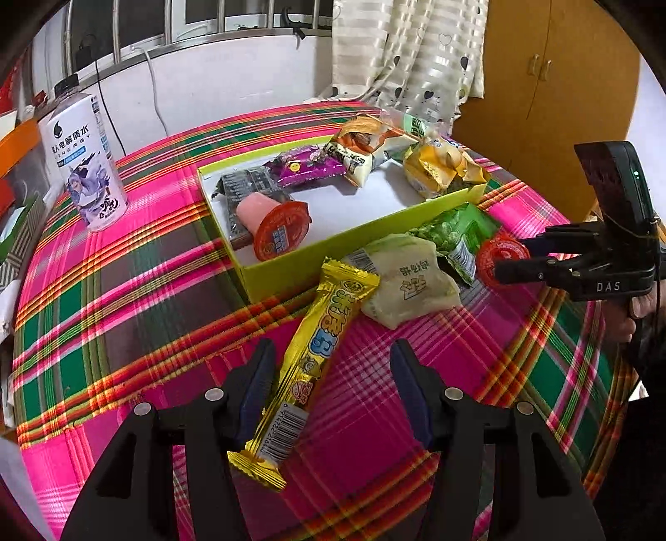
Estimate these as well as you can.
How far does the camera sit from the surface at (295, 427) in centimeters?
10.2cm.

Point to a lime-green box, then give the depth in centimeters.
(290, 266), 15.1cm

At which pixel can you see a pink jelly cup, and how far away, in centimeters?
(274, 229), 15.3cm

